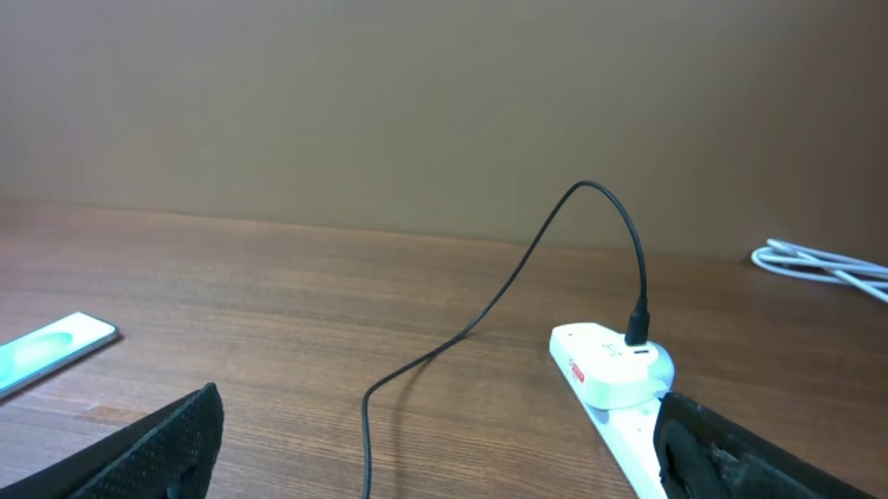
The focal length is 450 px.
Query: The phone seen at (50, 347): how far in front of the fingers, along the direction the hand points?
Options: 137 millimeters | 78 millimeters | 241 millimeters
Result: 241 millimeters
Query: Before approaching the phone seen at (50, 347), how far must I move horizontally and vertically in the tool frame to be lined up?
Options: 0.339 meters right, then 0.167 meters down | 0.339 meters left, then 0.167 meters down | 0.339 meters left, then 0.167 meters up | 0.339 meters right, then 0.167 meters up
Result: 0.339 meters left, then 0.167 meters down
